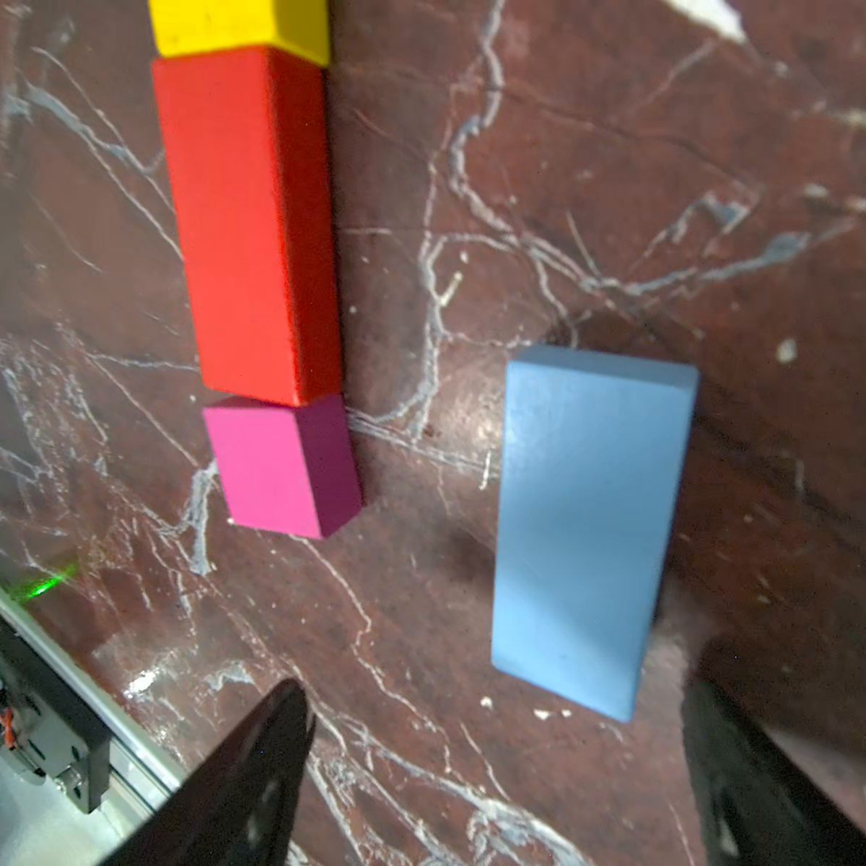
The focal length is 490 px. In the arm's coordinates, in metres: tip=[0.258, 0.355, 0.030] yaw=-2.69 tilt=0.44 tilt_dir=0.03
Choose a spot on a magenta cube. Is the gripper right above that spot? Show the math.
Magenta cube: pixel (278, 468)
Where the gripper would land: (504, 686)
Gap right in the image ~ -0.056 m
Gap up in the image ~ 0.036 m
Image right, in the arm's axes = (cos(yaw), sin(yaw)) = (cos(-2.69), sin(-2.69)) = (-0.900, -0.436)
Image up, in the arm's axes = (-sin(yaw), cos(yaw)) = (0.436, -0.900)
Move = gap right * image right + gap up * image up = -0.056 * (-0.900, -0.436) + 0.036 * (0.436, -0.900) = (0.066, -0.008) m
New position = tip + move = (0.258, 0.355) + (0.066, -0.008) = (0.324, 0.347) m
Distance to move = sqrt(0.066**2 + (-0.008)**2) = 0.066 m
Lined up (within 0.02 m)? 0.066 >= 0.02, so no
